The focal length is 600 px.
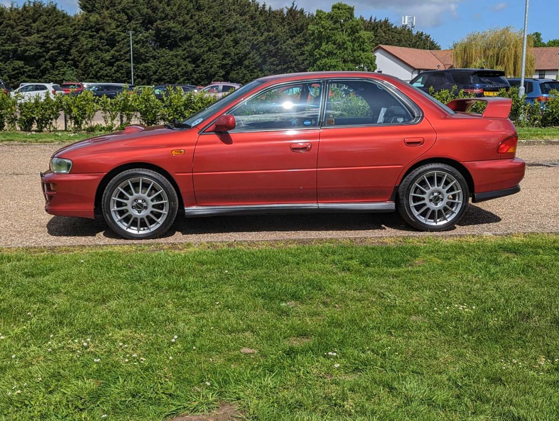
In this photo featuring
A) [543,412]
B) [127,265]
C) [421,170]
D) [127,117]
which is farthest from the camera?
[127,117]

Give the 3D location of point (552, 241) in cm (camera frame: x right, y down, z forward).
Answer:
(270, 31, 594)

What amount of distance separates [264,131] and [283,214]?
4.13ft

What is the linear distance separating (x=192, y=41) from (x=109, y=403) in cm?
6787

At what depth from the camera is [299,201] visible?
20.7 ft

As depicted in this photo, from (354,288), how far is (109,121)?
13.2 metres

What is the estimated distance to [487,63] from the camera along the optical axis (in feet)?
180

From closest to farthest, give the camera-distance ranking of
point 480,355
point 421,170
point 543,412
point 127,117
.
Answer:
1. point 543,412
2. point 480,355
3. point 421,170
4. point 127,117

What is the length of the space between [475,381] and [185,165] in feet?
12.3

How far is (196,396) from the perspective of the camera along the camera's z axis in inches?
123

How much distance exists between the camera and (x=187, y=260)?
17.6ft

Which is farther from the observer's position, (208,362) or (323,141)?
(323,141)

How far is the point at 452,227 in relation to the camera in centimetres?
656

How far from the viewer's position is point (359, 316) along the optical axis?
412cm

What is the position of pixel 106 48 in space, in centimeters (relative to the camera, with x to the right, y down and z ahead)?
(-1771, -1665, 6161)

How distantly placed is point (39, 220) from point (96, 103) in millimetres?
9480

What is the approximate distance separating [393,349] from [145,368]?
1458 mm

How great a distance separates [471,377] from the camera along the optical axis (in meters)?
3.29

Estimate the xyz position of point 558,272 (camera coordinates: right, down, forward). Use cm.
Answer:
(233, 52, 501)

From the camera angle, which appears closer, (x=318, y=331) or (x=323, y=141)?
(x=318, y=331)

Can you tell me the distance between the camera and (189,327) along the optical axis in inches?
154

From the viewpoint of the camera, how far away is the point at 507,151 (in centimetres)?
648

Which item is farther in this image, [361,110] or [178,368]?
[361,110]
